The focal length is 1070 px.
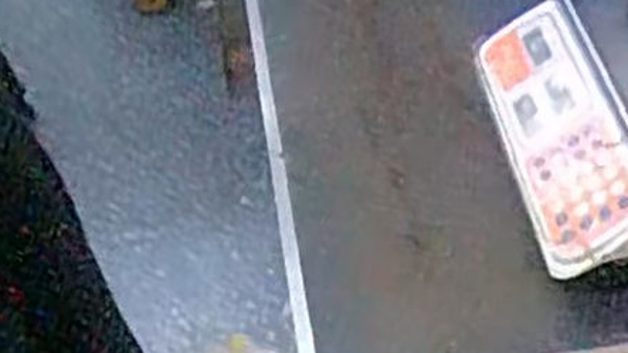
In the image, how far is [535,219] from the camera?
2.788ft

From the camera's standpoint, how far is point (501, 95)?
0.968 metres

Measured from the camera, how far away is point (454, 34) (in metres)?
1.310

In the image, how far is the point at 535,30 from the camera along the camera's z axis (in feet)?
3.179

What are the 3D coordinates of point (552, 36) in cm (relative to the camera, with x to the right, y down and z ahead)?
(21.8, -12.8, 95.3)

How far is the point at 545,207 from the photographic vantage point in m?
0.841

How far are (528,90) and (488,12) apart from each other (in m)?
0.349

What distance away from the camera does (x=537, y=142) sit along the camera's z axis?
3.040ft

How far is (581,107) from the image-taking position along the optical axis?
897mm

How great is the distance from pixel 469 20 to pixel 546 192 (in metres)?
0.486

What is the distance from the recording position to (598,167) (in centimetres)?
85.8

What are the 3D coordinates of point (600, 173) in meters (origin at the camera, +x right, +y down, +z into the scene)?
(0.234, -0.002, 0.856)

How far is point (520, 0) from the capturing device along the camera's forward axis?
122.8 centimetres

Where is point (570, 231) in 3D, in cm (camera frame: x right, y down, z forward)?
(19.9, 4.3, 81.4)
